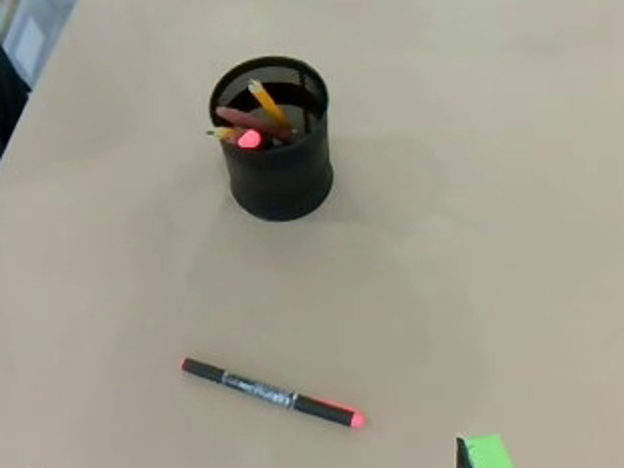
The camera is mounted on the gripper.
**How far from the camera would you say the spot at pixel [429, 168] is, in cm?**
Approximately 58.7 cm.

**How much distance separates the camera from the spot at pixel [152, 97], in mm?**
Approximately 634 mm.

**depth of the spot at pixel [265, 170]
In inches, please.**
Approximately 20.0 in.

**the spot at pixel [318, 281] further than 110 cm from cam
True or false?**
False.

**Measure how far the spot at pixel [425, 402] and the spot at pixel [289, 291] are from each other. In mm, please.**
Approximately 129 mm.

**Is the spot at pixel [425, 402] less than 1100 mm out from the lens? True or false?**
True.

